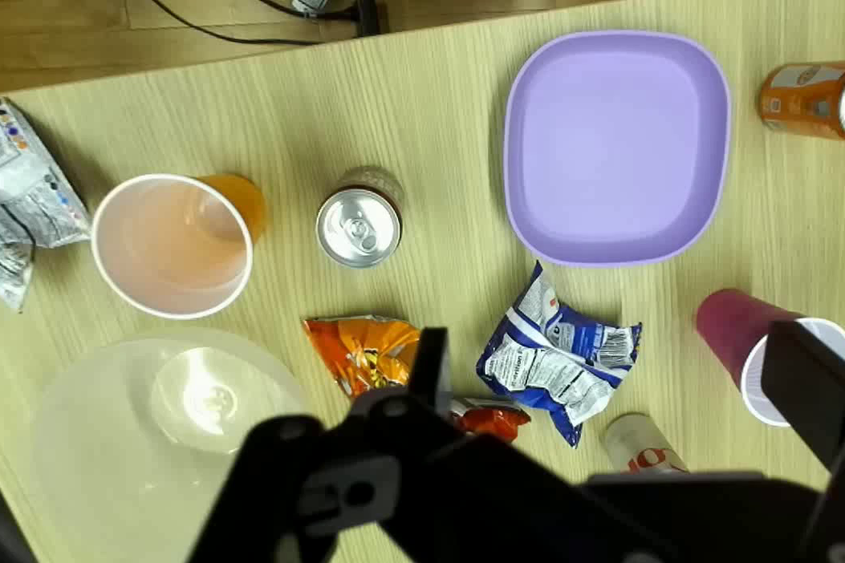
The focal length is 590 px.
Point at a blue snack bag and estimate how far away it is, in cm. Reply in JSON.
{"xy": [561, 361], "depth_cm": 50.0}
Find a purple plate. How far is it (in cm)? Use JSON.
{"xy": [615, 153], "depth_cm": 49.5}
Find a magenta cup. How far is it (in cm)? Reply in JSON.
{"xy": [733, 330], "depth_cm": 48.4}
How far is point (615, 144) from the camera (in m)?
0.492
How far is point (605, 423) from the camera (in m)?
0.582
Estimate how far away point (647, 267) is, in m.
0.535
